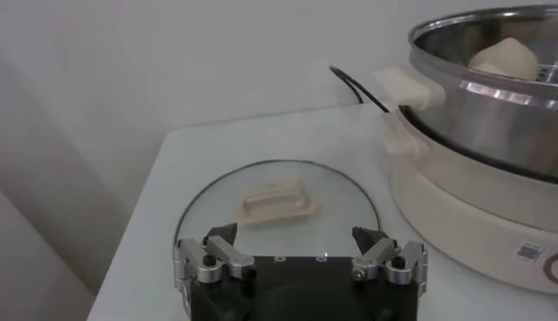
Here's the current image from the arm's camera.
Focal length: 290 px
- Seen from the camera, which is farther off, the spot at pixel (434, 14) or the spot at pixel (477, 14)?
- the spot at pixel (434, 14)
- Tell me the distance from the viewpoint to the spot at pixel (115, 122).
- 0.61 m
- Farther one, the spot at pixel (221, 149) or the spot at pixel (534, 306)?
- the spot at pixel (221, 149)
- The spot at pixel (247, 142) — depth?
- 0.56 m
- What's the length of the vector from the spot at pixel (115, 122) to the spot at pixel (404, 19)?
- 0.63 m
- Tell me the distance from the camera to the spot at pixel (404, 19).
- 0.56 m
